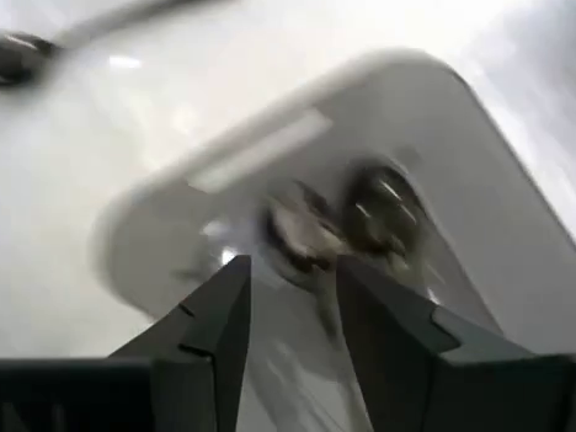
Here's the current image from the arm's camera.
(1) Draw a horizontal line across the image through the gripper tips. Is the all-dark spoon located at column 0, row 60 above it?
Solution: Yes.
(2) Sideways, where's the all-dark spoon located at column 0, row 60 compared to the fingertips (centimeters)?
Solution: 17.0 centimeters left, roughly.
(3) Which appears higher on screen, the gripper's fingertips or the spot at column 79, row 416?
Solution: The gripper's fingertips are higher in the photo.
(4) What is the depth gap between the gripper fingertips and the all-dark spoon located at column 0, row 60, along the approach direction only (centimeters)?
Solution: About 15.7 centimeters, forward only.
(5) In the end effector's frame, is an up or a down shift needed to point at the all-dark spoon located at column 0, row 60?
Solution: Move the gripper up.
